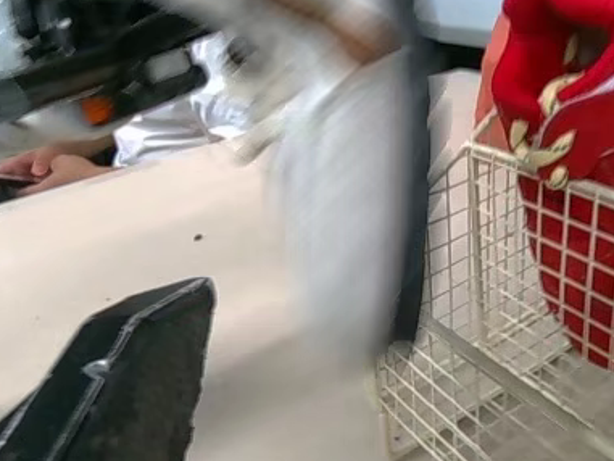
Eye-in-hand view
The range from the camera to the red shoe at 605,145 is 19.3 cm.
With the surface at 600,100 set to zero depth, the surface at 487,416 sits at 10.8 cm.
From where the picture was taken, the surface at 203,290 is about 9.5 cm away.
The depth of the surface at 52,402 is 6.7 cm.
The z-distance from the camera to the surface at 294,92 is 13.3 cm.
Measured in 3D, the distance from the red shoe at 605,145 to the surface at 601,273 is 4.8 cm.
The surface at 103,49 has a depth from the camera of 20.0 cm.
The estimated depth of the surface at 601,273 from the camera is 21.3 cm.
